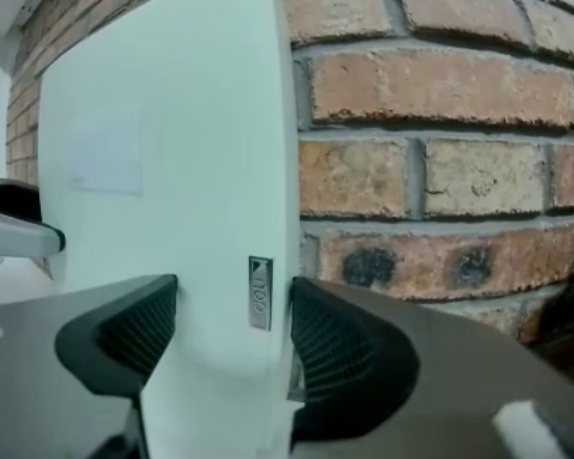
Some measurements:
**Tell me how far into the scene the spot at pixel column 343, row 294 sits, measured from the camera. I need it in cm. Number only.**
8.2

**what's the real distance the spot at pixel column 252, row 297 to the spot at pixel column 124, row 72
I need it in cm. Number only.**
13.7

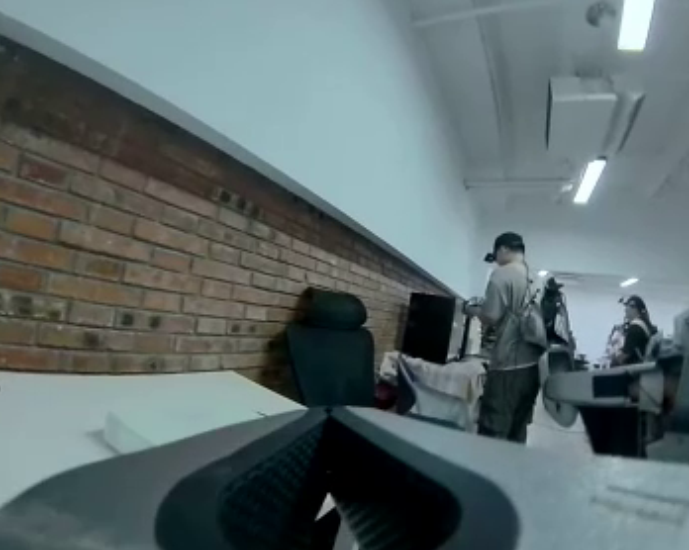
**Tell me how far into the scene the spot at pixel column 42, row 216 sits, measured from the camera. I need it in cm. Number only.**
45.0

**what's the real distance the spot at pixel column 460, row 335 to the spot at pixel column 521, row 18
I need it in cm. Number only.**
251.3

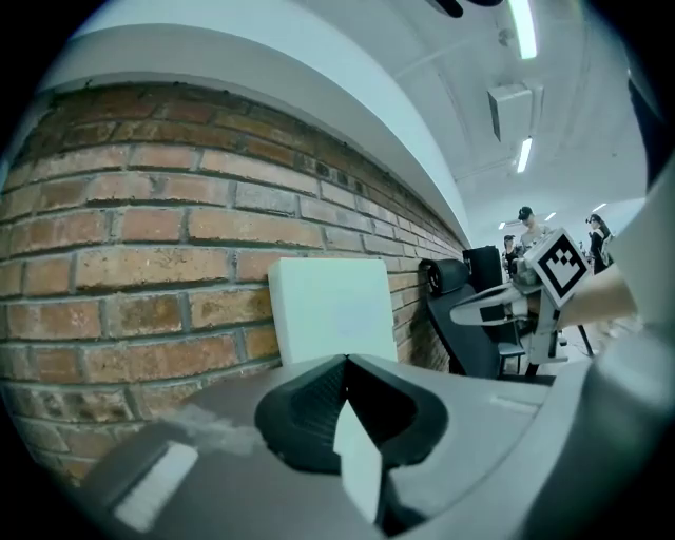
**Tell me how far into the scene the spot at pixel column 210, row 319 sits, measured from the camera. I need it in cm. Number only.**
17.1

**what's the real distance the spot at pixel column 457, row 272 to the spot at pixel column 381, row 222
I need it in cm. Number only.**
44.9

